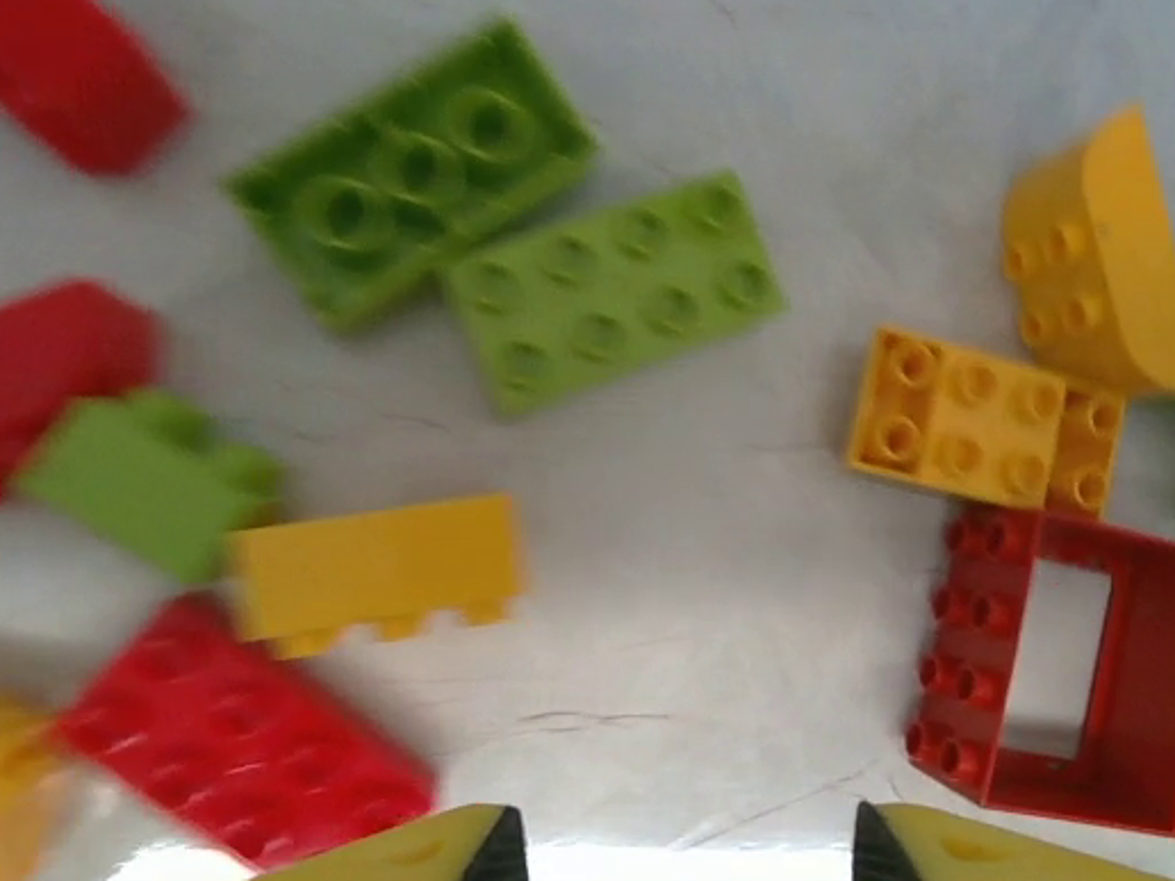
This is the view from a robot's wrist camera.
Query: How wide is the loose lego near x=615, y=294, so I know how far to open the claw? Tell me briefly.
Result: The loose lego near x=615, y=294 is approximately 31 mm in width.
Query: Next: overall length of the loose lego near x=615, y=294. Use a full sentence.
Result: The physical length of the loose lego near x=615, y=294 comes to roughly 62 mm.
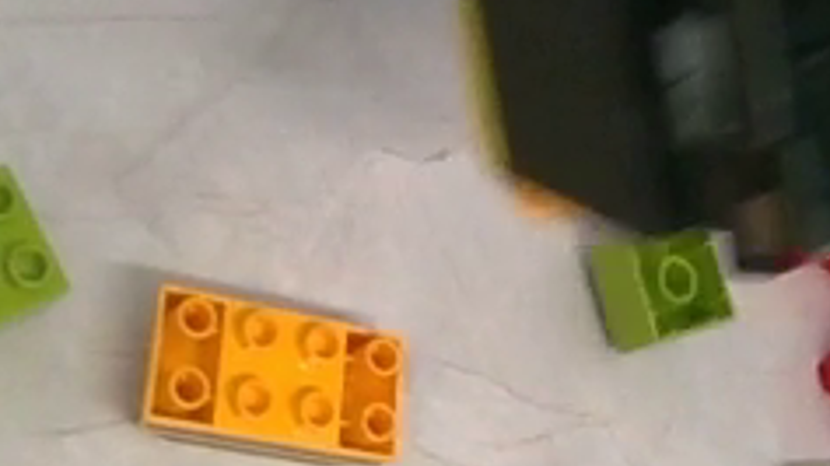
Query: How wide is the orange brick near x=274, y=369, so I know how far to open the claw? Tell me briefly.
Result: The orange brick near x=274, y=369 is approximately 34 mm in width.
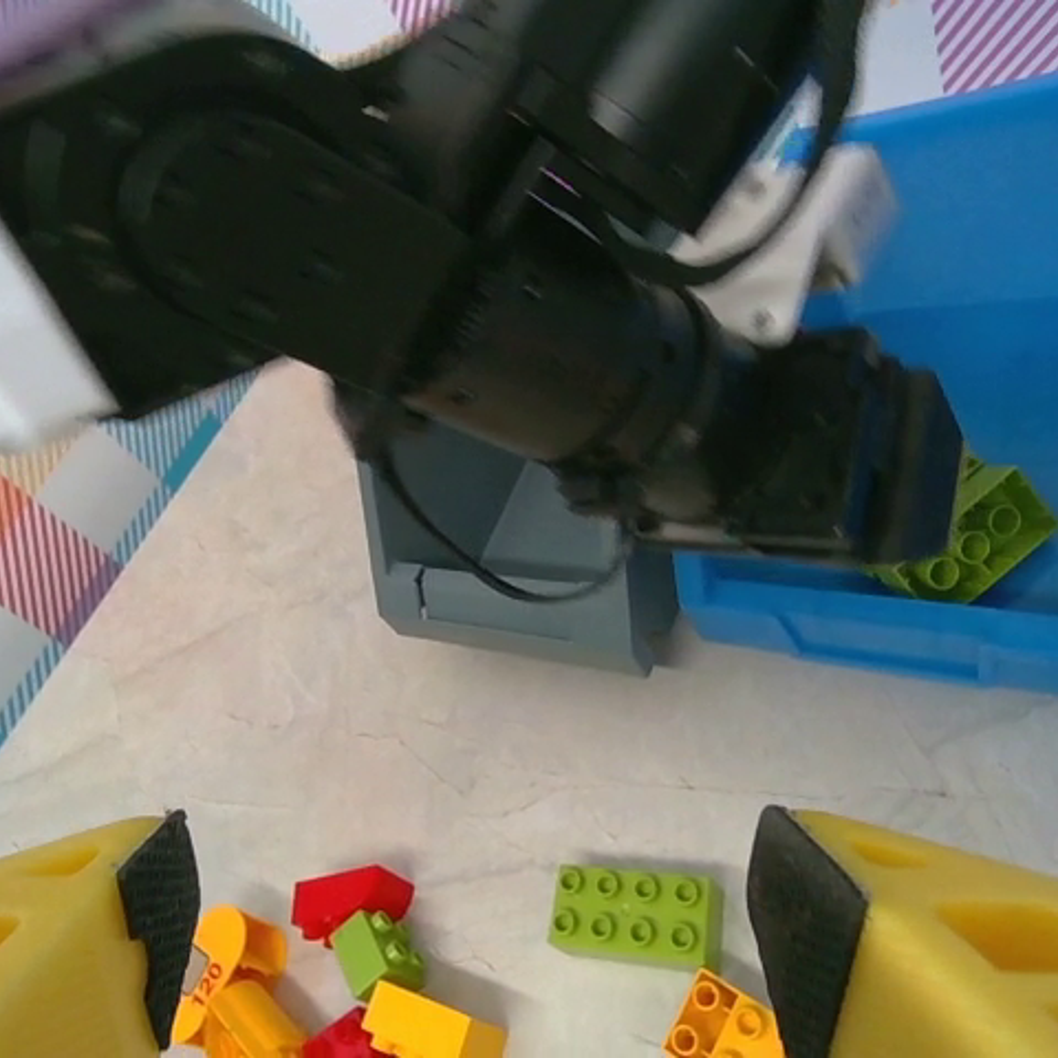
Query: How wide is the flat green lego near x=638, y=911, so I know how far to open the claw? Use a full sentence.
Result: The flat green lego near x=638, y=911 is approximately 33 mm in width.
